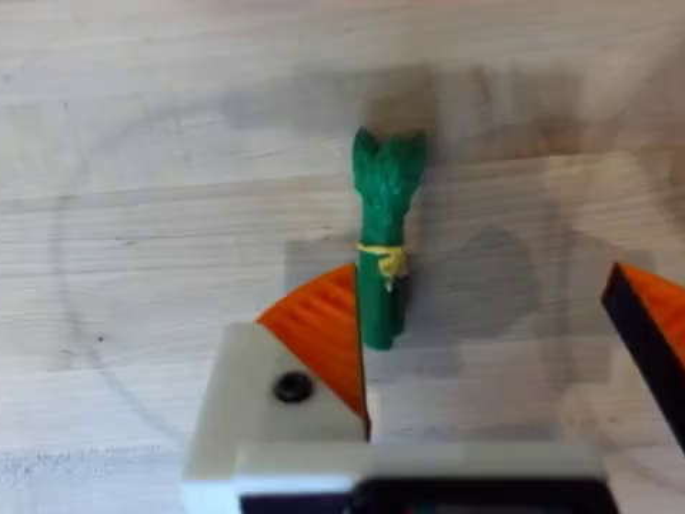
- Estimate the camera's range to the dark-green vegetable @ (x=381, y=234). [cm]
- 23.6 cm or so.
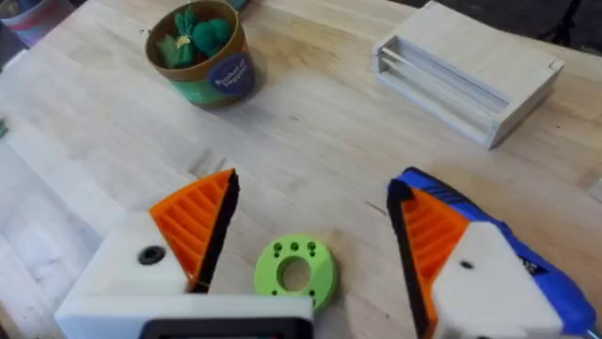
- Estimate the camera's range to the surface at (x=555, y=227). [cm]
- 34.7 cm or so.
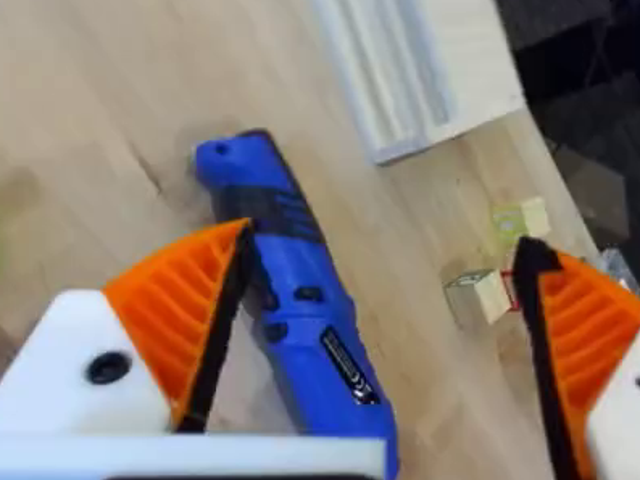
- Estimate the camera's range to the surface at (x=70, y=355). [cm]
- 16.8 cm or so.
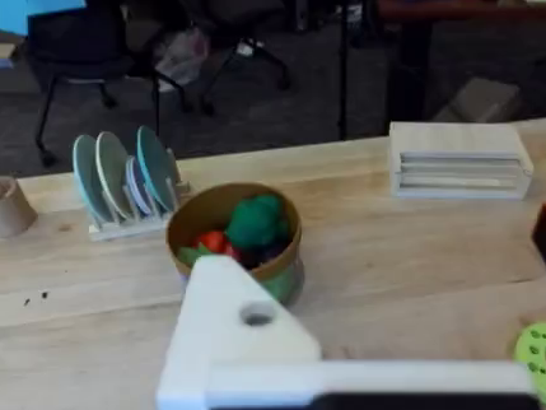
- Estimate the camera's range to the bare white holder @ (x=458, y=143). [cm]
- 63.3 cm or so.
